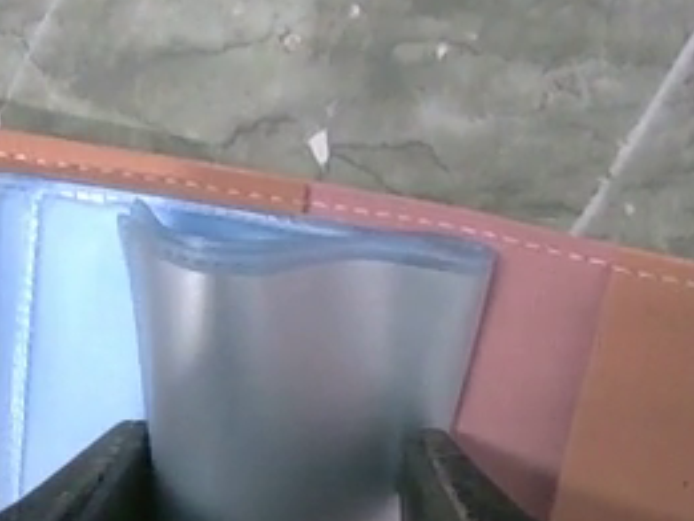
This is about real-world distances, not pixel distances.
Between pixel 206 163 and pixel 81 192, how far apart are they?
0.018 m

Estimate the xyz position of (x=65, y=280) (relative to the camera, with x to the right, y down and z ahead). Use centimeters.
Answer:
(-4.1, 0.3, 15.2)

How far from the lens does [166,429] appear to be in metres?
0.144

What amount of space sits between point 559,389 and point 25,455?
82mm

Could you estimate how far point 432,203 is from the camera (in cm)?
14.7

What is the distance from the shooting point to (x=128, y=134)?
0.149m

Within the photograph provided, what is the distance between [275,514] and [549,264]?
0.169 ft

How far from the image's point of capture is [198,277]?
13.8 centimetres

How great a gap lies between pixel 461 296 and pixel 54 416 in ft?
0.210

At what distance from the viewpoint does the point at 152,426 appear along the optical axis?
0.482ft

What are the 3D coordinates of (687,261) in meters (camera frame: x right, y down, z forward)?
(0.047, 0.000, 0.145)

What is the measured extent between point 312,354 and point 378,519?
1.11 inches

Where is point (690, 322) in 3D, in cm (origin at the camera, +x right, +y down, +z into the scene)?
(4.8, 0.9, 14.6)

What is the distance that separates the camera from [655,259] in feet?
0.477

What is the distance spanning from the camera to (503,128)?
0.472 ft

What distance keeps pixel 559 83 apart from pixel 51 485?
0.272 ft

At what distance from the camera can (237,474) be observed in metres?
0.141

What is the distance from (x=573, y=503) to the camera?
0.153m
